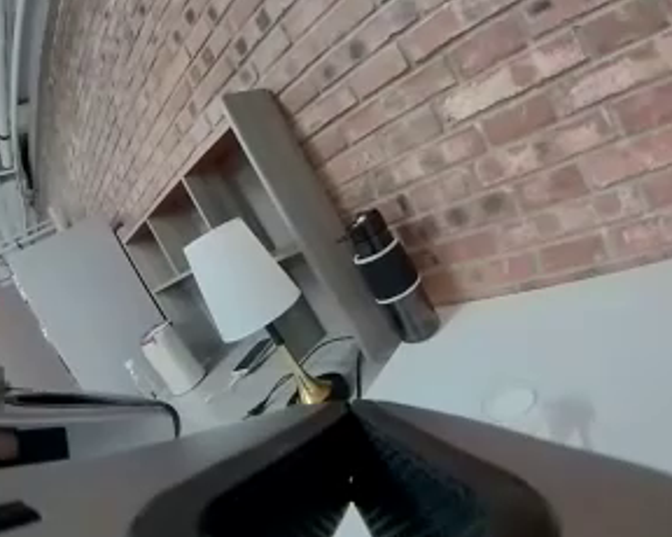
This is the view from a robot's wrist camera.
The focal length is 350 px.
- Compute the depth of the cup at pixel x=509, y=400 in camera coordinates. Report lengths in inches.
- 15.6 in
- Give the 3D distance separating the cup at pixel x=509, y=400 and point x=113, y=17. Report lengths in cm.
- 145.4 cm
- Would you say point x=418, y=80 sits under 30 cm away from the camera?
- No
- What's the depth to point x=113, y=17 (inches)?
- 35.2 in
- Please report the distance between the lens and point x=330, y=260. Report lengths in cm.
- 69.9 cm
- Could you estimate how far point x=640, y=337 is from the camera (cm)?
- 35.1 cm
